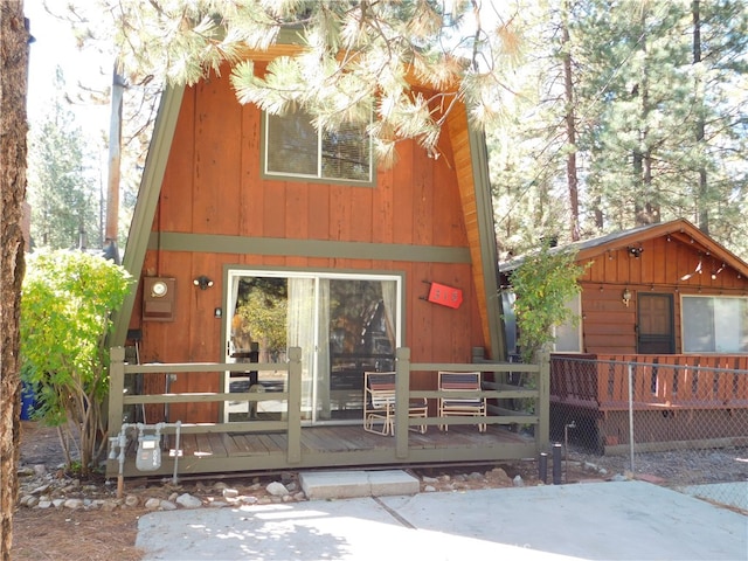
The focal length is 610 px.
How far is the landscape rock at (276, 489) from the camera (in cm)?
534.8
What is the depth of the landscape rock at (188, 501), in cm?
490.6
